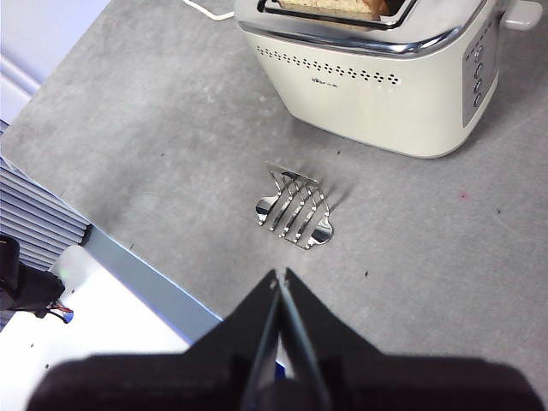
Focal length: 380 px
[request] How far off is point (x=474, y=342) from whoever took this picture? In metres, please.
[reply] 0.357
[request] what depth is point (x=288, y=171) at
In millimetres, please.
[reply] 500
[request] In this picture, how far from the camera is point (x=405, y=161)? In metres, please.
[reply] 0.462
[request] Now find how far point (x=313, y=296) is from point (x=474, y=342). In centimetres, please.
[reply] 31.9
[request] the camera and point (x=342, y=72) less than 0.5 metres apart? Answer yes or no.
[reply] yes
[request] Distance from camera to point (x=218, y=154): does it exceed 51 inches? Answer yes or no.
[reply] no
